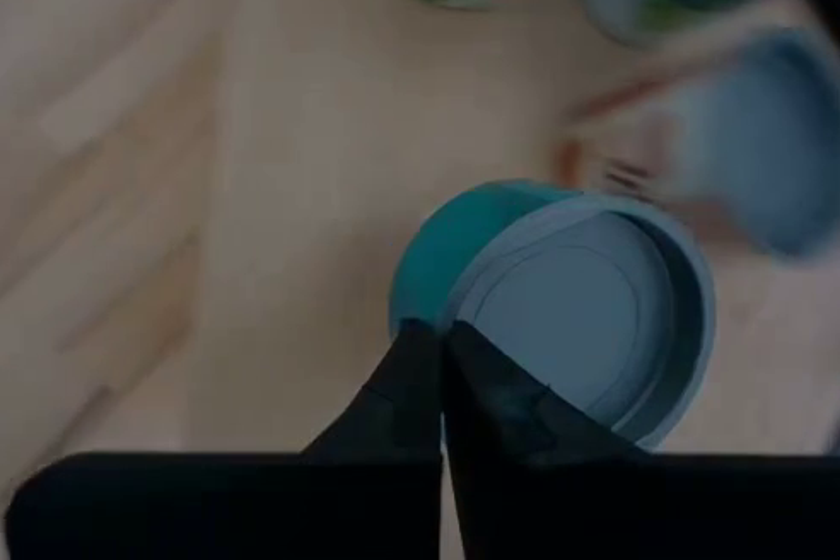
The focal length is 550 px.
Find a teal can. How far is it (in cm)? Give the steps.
Position in the image: (569, 268)
Endpoints: (424, 225), (709, 354)
Span in the image = √((709 - 424)² + (354 - 225)²) = 313 px
Real span ≈ 7.5 cm
Depth = focal length × real span / span in the image = 550 × 7.5 / 313 = 13.2 cm
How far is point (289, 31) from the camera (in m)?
0.153
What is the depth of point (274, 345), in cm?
14.8
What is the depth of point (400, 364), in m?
0.084
